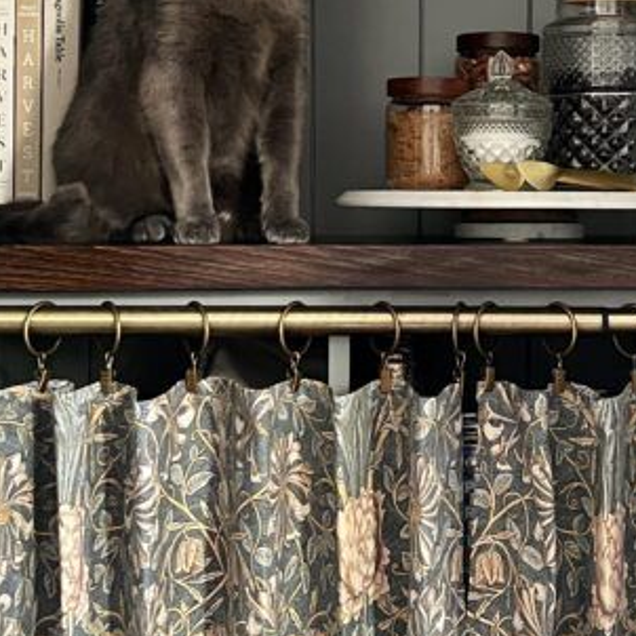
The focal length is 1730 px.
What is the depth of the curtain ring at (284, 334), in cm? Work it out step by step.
Opposite edges: (298, 303), (292, 388)
True size ≈ 6.8 cm
Size in pixels = √((298 − 292)² + (388 − 303)²) = 85 px
Depth = focal length × true size / size in pixels = 1730 × 6.8 / 85 = 138.4 cm
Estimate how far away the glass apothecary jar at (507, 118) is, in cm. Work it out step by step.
Opposite edges: (490, 57), (490, 182)
True size ≈ 11.0 cm
Size in pixels = 182 − 57 = 125 px
Depth = focal length × true size / size in pixels = 1730 × 11.0 / 125 = 152.2 cm
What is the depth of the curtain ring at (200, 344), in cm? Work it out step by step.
Opposite edges: (196, 303), (193, 390)
True size ≈ 6.8 cm
Size in pixels = √((196 − 193)² + (390 − 303)²) = 87 px
Depth = focal length × true size / size in pixels = 1730 × 6.8 / 87 = 135.2 cm
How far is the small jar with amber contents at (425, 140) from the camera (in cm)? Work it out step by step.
Opposite edges: (424, 76), (424, 190)
True size ≈ 10.5 cm
Size in pixels = 190 − 76 = 114 px
Depth = focal length × true size / size in pixels = 1730 × 10.5 / 114 = 159.3 cm
